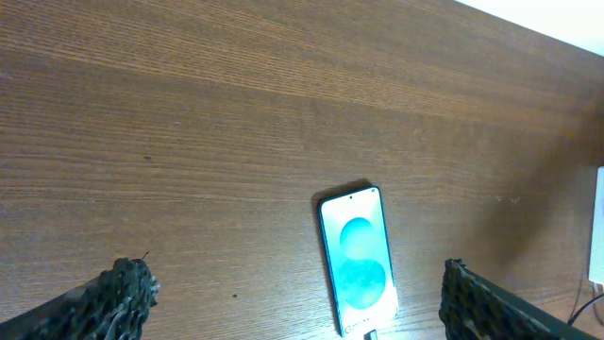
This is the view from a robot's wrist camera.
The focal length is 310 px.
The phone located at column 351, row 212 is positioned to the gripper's right.
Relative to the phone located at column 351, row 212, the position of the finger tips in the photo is lower.
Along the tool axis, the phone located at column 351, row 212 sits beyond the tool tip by 8 in.
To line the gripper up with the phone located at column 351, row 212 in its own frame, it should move 2 in right and 4 in down.
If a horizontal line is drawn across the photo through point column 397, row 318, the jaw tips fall above it.
